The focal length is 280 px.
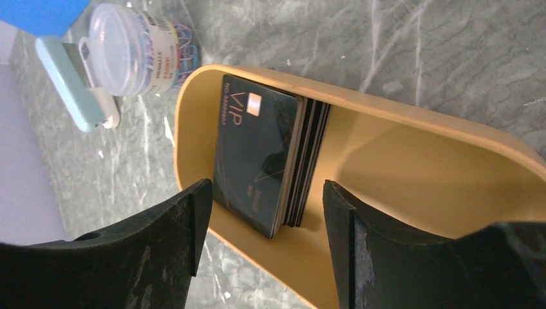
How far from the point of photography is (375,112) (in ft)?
0.326

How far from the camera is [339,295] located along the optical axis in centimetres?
11.6

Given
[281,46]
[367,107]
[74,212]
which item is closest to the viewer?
[367,107]

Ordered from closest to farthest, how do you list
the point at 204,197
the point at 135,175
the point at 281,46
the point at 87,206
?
the point at 204,197 < the point at 281,46 < the point at 135,175 < the point at 87,206

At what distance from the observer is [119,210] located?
1.240ft

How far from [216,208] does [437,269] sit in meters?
0.159

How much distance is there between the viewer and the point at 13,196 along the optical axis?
0.556 metres

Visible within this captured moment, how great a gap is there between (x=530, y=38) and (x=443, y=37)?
0.029 metres

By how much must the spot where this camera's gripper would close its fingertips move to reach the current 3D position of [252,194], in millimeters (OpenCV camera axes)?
(-10, 6, 19)

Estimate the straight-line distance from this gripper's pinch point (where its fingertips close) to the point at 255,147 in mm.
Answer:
24

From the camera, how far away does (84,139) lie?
40.4cm

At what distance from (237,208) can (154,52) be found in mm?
115

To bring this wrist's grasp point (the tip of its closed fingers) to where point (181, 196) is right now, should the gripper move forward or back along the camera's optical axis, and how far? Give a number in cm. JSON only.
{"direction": "back", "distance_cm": 2.9}

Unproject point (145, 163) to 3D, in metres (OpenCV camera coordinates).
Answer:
(-0.144, 0.011, 0.303)

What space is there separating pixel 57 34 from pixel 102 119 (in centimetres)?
16.8

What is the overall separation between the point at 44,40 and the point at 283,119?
29.1 centimetres

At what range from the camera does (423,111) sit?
0.360 ft

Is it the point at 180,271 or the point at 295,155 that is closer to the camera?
the point at 180,271

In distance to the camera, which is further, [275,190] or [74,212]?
[74,212]

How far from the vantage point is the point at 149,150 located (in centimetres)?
29.3

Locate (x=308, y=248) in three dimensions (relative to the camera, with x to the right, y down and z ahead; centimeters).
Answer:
(1.8, 5.8, 17.0)

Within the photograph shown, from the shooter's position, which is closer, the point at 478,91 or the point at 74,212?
the point at 478,91

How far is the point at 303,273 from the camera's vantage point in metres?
0.151

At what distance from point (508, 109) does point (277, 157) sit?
103 millimetres

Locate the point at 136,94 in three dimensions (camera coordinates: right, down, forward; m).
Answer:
(-0.100, -0.042, 0.196)

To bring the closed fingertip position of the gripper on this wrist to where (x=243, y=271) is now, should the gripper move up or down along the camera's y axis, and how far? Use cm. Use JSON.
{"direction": "down", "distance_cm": 8.2}

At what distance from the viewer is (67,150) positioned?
0.459m
